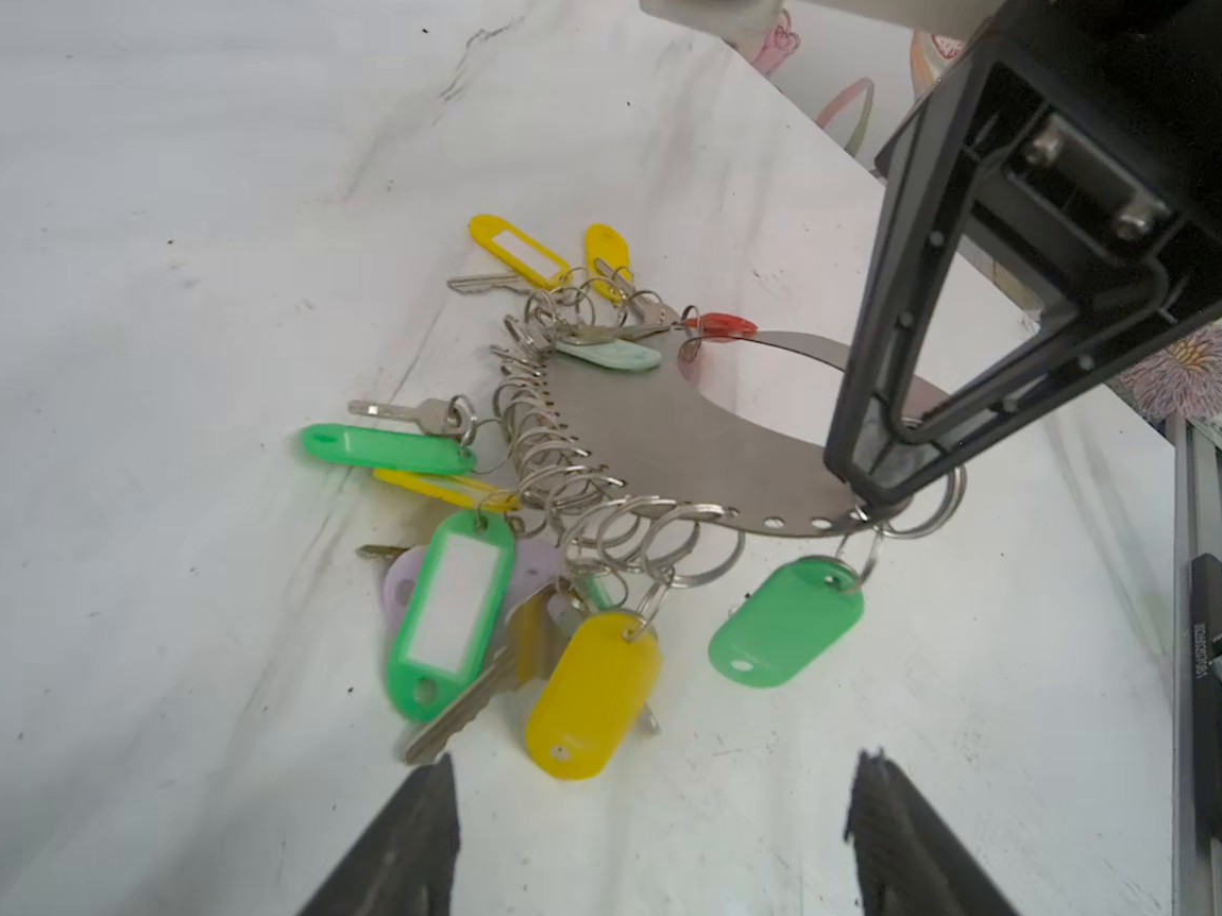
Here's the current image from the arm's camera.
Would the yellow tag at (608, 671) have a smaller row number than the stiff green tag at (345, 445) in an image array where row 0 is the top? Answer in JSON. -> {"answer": "no"}
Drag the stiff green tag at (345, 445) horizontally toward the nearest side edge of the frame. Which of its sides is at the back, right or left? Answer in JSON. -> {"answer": "right"}
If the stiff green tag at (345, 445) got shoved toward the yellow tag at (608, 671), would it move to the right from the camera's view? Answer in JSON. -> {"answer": "yes"}
